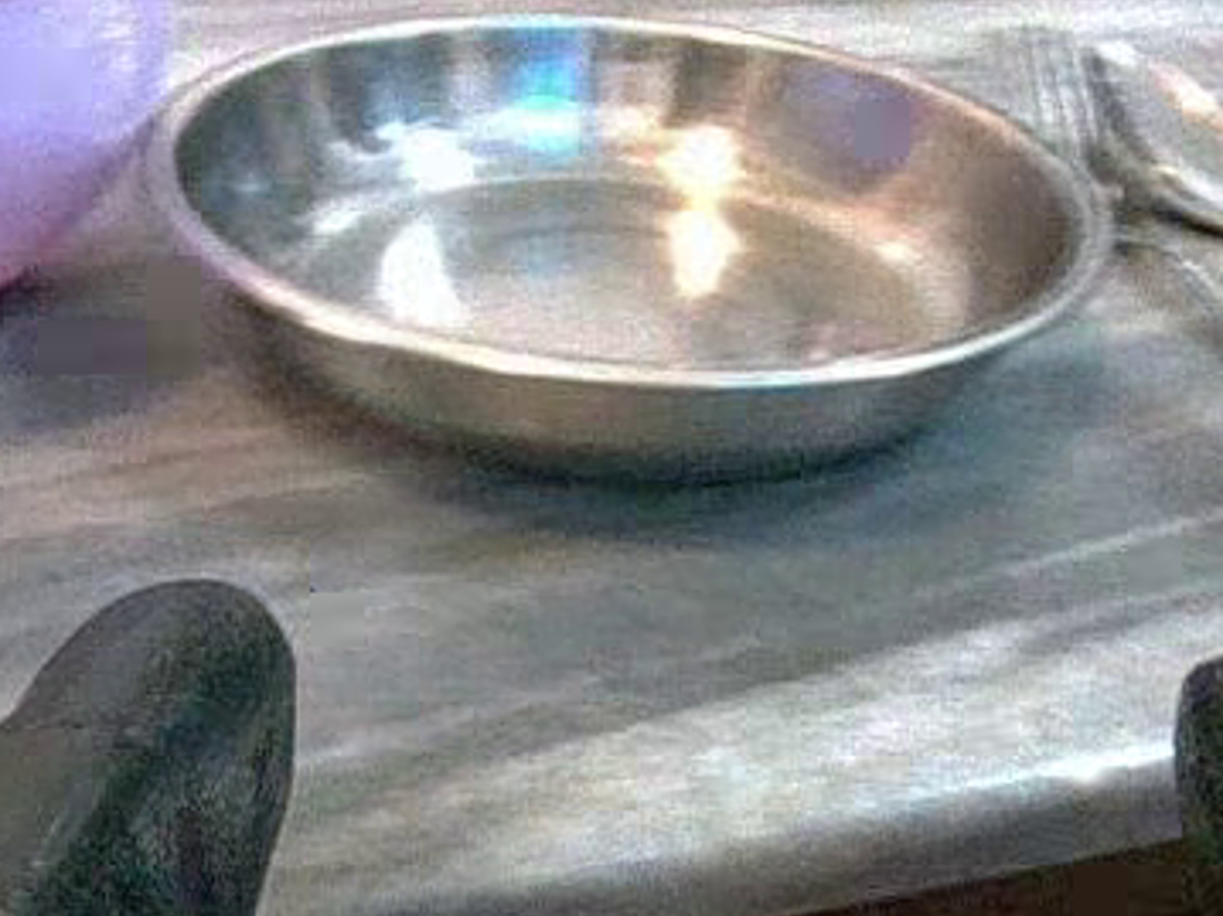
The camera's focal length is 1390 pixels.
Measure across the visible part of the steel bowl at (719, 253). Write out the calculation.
Physical size ≈ 14.0 cm
Edge pixels: (163, 213), (1091, 280)
Apparent size = √((1091 − 163)² + (280 − 213)²) = 930 px
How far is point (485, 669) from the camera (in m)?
0.176
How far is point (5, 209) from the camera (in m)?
0.196
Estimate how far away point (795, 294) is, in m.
0.251
